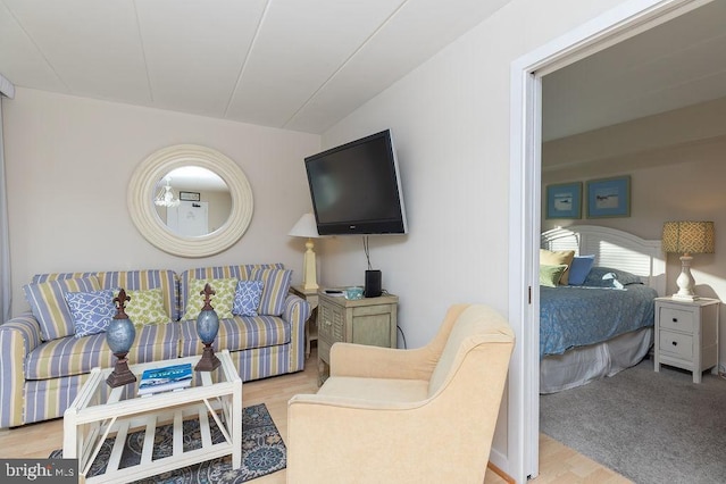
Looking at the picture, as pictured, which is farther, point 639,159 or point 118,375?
point 639,159

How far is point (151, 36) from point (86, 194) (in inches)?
67.8

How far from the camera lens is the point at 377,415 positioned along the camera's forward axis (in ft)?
4.01

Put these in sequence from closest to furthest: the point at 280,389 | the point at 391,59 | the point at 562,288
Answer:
the point at 391,59
the point at 280,389
the point at 562,288

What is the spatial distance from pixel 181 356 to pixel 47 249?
5.22 ft

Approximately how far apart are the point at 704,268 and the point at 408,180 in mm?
2947

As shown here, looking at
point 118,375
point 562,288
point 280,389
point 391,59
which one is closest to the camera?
point 118,375

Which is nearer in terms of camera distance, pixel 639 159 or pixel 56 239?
pixel 56 239

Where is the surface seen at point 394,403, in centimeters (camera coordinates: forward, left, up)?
(126, -12, -60)

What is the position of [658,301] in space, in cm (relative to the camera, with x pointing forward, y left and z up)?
(305, -265, -53)

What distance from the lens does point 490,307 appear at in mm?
1696

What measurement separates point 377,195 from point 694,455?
7.60 feet

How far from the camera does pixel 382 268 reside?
9.23 feet

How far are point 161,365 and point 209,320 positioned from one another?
0.42 m

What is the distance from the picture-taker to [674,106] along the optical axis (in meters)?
3.18

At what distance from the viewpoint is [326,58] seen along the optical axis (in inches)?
87.0

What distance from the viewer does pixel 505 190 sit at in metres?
1.69

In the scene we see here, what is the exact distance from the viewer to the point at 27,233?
2779mm

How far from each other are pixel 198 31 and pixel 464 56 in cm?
151

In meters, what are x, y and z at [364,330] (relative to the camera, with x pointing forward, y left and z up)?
(2.38, -0.01, -0.61)

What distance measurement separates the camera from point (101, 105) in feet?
9.81

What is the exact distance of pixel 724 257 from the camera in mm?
2989

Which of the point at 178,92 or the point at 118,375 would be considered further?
the point at 178,92
